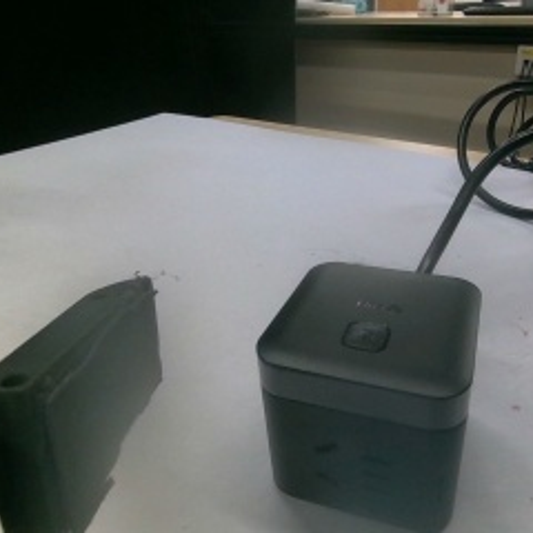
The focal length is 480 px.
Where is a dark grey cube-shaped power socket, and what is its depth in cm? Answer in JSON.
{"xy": [369, 376], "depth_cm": 12.4}
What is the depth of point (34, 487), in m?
0.06
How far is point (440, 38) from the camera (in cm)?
145.4
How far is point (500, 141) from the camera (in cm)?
147.4
